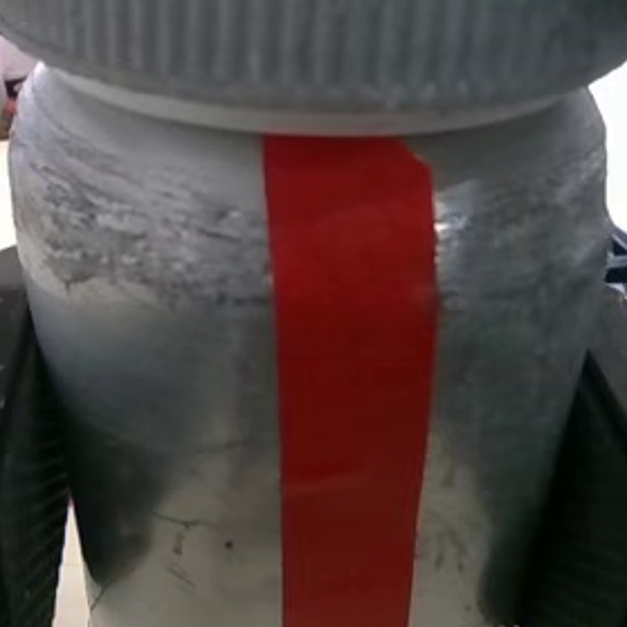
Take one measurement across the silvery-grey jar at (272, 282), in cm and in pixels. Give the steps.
True size: about 4.3 cm
Endpoints: (25, 282), (603, 282)
Size in the image = 603 - 25 = 578 px
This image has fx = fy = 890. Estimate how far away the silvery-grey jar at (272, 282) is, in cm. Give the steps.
Depth = focal length * true size / size in the image = 890 * 4.3 / 578 = 6.6 cm
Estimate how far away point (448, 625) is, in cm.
7.1
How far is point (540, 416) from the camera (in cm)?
6.4
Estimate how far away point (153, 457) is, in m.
0.064
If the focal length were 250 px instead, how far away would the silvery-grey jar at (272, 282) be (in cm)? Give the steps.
Depth = focal length * true size / size in the image = 250 * 4.3 / 578 = 1.9 cm
